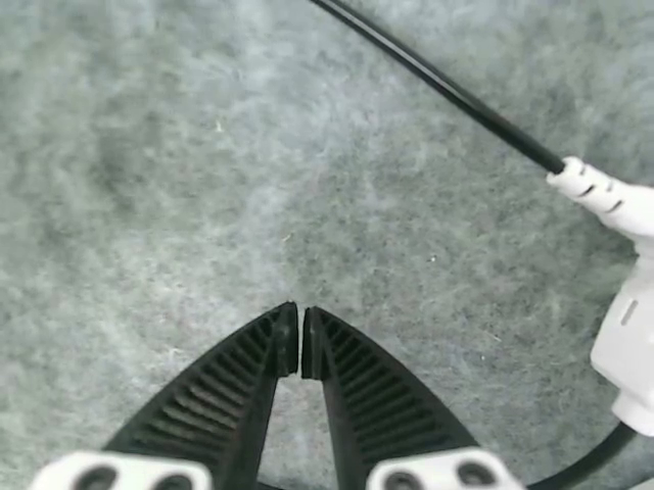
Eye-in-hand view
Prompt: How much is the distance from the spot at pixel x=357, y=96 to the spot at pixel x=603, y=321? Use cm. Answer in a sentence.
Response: distance from the spot at pixel x=357, y=96 to the spot at pixel x=603, y=321 is roughly 9.3 centimeters

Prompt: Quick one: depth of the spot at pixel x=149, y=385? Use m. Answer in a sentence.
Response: The spot at pixel x=149, y=385 has a depth from the camera of 0.139 meters.

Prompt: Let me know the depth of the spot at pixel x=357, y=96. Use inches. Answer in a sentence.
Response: The distance between the lens and the spot at pixel x=357, y=96 is 4.7 inches.

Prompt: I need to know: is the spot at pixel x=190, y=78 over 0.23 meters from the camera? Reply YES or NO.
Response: NO

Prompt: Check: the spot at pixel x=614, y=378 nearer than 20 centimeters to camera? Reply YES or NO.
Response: YES

